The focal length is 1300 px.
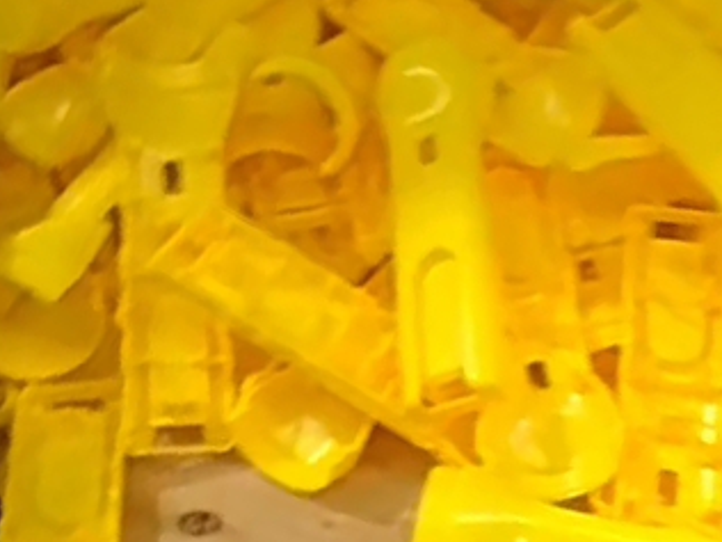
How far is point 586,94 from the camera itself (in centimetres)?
54.5

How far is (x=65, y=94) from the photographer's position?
593mm

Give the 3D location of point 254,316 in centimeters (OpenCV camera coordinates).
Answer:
(-4.0, 1.8, 49.9)

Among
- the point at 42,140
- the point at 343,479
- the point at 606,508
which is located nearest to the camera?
the point at 606,508

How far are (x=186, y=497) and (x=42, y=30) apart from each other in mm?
222

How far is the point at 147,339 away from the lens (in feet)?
1.687

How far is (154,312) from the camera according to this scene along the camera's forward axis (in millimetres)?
518

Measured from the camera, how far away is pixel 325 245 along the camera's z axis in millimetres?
583

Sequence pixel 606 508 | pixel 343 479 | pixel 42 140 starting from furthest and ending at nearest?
pixel 42 140 > pixel 343 479 > pixel 606 508

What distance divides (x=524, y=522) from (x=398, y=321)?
0.097 metres

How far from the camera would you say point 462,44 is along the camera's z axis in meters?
0.577

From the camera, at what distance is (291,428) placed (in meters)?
0.508

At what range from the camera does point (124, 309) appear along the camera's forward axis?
1.687ft

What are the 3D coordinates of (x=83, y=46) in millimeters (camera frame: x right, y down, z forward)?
(-123, -99, 600)

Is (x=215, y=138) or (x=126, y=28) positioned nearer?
(x=215, y=138)

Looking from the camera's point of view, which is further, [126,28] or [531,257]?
[126,28]

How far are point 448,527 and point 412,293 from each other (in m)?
0.098

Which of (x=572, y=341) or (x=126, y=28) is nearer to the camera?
(x=572, y=341)

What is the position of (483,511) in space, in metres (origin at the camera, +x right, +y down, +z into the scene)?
(0.042, 0.082, 0.438)

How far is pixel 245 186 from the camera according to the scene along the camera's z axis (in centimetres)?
57.8

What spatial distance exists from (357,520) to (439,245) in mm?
110

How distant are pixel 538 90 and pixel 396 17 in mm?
95

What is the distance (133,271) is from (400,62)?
0.142m
